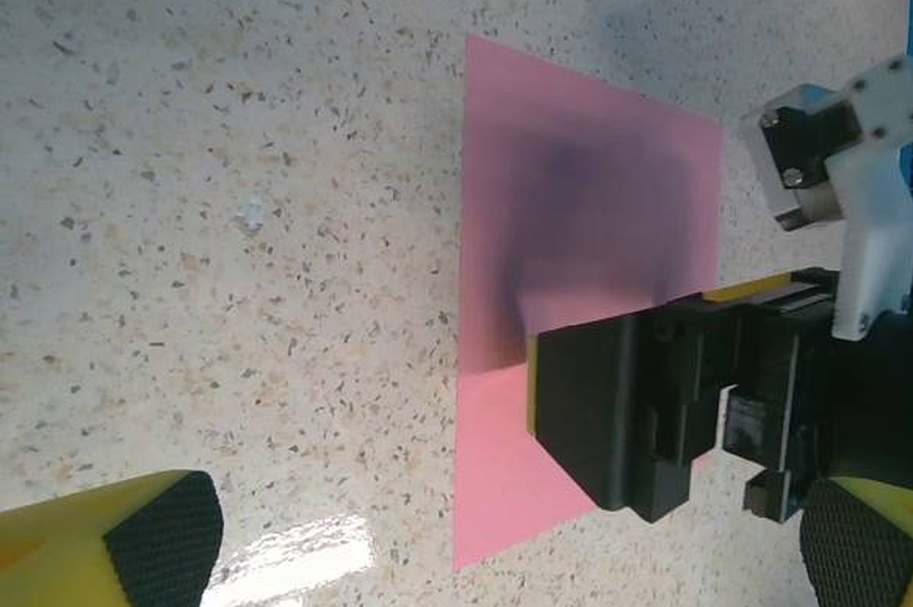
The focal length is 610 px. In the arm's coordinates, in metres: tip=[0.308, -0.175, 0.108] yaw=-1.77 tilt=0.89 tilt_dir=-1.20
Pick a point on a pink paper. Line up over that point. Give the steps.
Pink paper: at (592, 179)
Going straight down, the gripper lands at: (244, 396)
Error right in the picture ≈ 0.148 m
Error up in the picture ≈ 0.071 m
Picture right, in the arm's axes = (cos(yaw), sin(yaw)) = (cos(-1.77), sin(-1.77)) = (-0.198, -0.980)
Picture up, in the arm's axes = (-sin(yaw), cos(yaw)) = (0.980, -0.198)
Move = error right · picture right + error up · picture up = 0.148 · (-0.198, -0.980) + 0.071 · (0.980, -0.198) = (0.040, -0.159) m
Target = tip + move = (0.308, -0.175) + (0.040, -0.159) = (0.348, -0.334) m
Length of the move = √(0.040² + (-0.159)²) = 0.164 m
Lined up before the move (within 0.02 m)? 0.164 ≥ 0.02, so no
